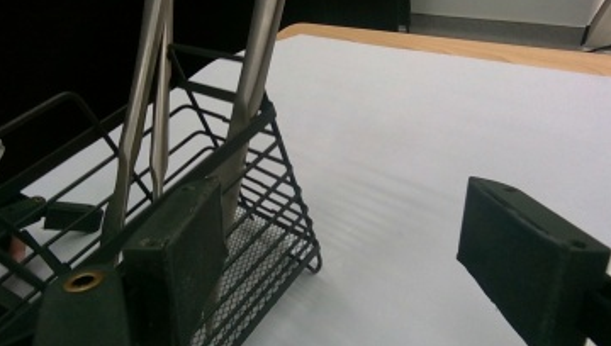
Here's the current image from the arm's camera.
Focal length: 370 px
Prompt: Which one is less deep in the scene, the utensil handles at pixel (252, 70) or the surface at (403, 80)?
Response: utensil handles at pixel (252, 70)

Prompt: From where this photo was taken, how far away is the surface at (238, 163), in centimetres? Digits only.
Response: 15.4

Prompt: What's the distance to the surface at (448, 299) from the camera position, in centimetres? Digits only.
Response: 21.1

